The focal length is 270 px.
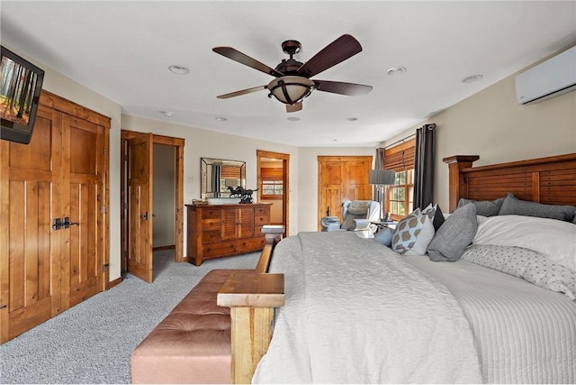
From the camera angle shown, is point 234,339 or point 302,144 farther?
point 302,144

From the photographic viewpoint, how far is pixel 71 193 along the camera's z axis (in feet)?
9.22

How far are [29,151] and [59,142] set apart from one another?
13.5 inches

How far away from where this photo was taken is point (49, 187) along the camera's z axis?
2.54 meters

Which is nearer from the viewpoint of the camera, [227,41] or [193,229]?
[227,41]

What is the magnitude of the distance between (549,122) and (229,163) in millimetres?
4466

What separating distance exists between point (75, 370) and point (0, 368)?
512 mm

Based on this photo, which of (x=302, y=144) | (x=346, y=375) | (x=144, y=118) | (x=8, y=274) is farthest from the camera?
(x=302, y=144)

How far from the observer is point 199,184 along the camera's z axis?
16.1 ft

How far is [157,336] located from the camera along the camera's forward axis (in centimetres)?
131

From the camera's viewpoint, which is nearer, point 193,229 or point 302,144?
point 193,229

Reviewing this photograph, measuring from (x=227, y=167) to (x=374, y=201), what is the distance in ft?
10.1

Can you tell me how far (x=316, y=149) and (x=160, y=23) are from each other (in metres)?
5.09

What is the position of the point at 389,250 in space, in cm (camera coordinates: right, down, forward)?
(73, 42, 198)

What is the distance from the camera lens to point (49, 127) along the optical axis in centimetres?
256

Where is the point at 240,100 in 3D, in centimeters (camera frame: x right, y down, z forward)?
(-58, -114, 337)

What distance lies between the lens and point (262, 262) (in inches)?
75.2

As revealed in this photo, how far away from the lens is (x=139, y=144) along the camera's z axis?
3639mm

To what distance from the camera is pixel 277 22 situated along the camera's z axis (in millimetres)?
1797

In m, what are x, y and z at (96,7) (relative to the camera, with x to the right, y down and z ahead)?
(-1.17, -1.13, 1.67)

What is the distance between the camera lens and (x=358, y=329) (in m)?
1.04

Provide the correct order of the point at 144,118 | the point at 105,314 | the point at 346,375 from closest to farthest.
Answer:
1. the point at 346,375
2. the point at 105,314
3. the point at 144,118

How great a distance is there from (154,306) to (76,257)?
984mm
